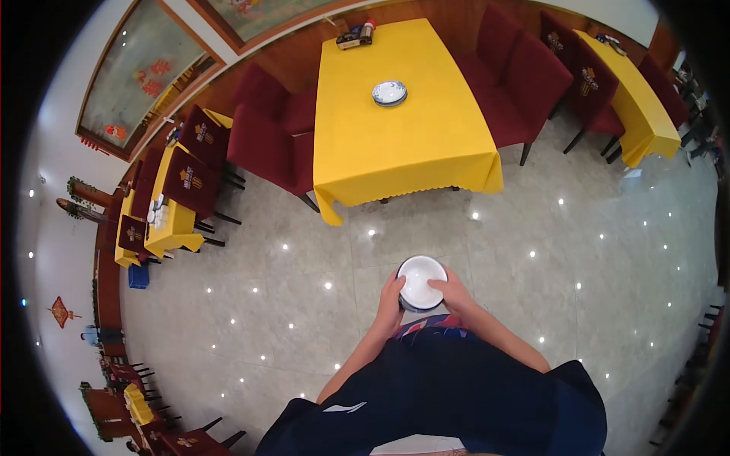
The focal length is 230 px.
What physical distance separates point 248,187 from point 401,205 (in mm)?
1567

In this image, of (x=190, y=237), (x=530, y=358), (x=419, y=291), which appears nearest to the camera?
(x=530, y=358)

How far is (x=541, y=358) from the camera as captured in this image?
33.2 centimetres

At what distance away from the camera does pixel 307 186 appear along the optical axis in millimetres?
1459

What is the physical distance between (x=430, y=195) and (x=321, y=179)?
2.891 ft

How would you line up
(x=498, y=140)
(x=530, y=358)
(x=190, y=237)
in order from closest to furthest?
(x=530, y=358) < (x=498, y=140) < (x=190, y=237)

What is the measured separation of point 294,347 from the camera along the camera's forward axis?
1595 mm

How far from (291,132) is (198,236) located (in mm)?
1136

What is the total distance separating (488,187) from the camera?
104.9 centimetres

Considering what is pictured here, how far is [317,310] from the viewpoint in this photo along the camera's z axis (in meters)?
1.596

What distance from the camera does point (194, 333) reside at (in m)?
1.686

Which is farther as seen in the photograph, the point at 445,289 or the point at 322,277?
the point at 322,277

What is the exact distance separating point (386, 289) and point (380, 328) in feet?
0.275

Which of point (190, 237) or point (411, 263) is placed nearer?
point (411, 263)

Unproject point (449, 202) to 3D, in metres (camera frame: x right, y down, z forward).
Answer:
(0.497, -0.216, 1.560)

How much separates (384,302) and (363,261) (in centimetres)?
118.8

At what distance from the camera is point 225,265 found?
75.51 inches

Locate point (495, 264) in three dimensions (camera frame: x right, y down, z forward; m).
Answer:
(0.777, 0.204, 1.388)

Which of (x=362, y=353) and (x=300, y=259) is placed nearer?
(x=362, y=353)

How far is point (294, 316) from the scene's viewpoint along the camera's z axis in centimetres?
161.8

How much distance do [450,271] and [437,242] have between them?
1.077 metres

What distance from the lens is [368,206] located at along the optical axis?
1737mm

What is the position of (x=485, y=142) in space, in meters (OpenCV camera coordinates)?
(0.449, -0.376, 0.843)
